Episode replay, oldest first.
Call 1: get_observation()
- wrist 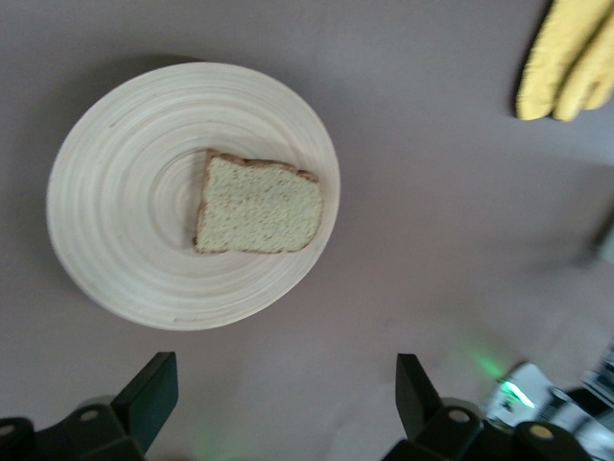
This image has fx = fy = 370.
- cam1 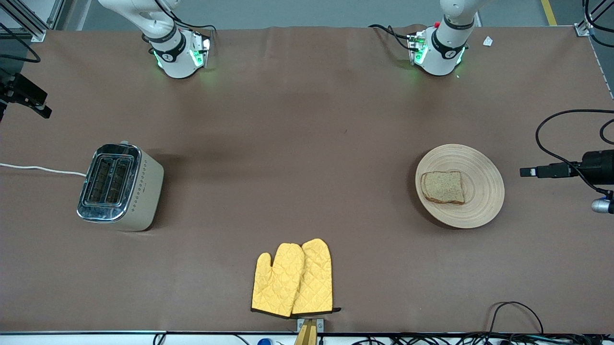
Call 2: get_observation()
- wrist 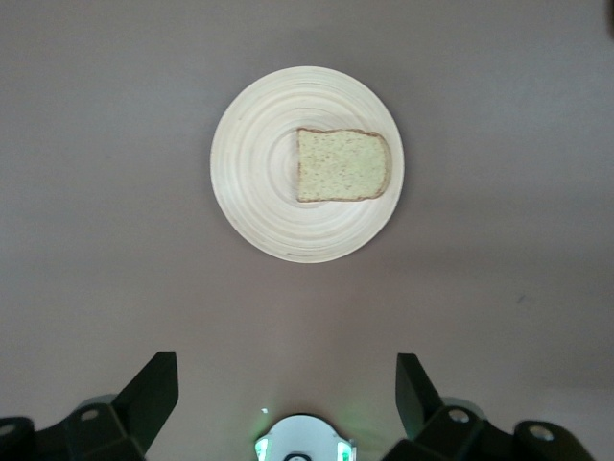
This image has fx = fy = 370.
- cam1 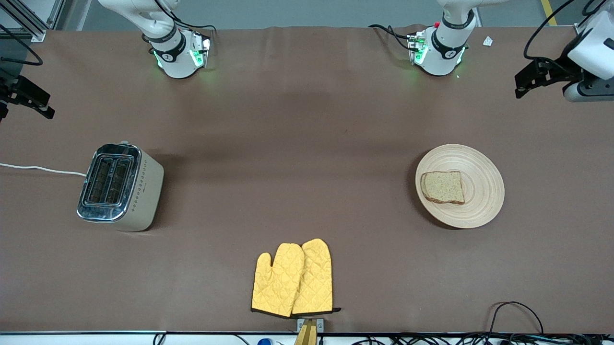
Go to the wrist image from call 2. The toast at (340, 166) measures 144 mm across.
